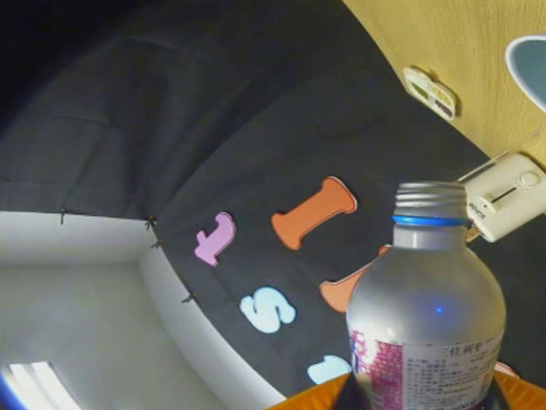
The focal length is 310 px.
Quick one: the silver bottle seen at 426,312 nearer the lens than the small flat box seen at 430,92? yes
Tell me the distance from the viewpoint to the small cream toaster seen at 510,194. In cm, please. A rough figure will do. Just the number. 34
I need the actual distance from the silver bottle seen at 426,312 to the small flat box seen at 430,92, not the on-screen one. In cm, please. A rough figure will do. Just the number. 56
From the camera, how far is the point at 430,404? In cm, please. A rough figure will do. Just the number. 8
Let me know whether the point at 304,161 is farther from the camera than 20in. yes
